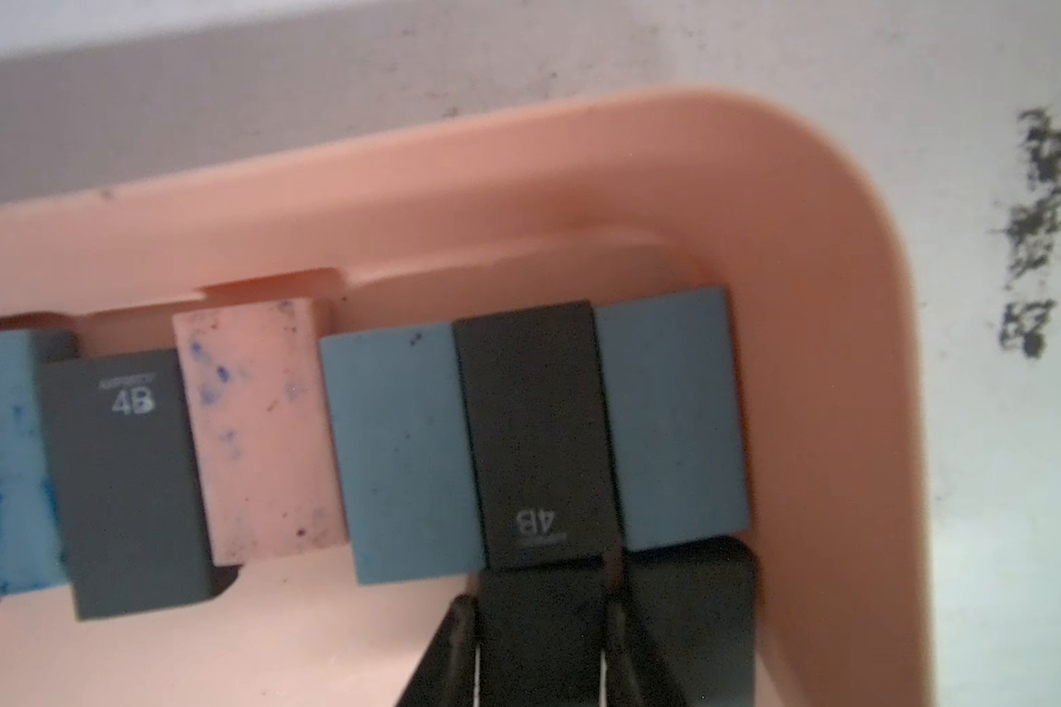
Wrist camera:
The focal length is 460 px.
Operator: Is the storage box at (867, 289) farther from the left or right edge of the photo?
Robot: left
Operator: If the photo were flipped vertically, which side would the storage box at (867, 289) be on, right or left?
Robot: right
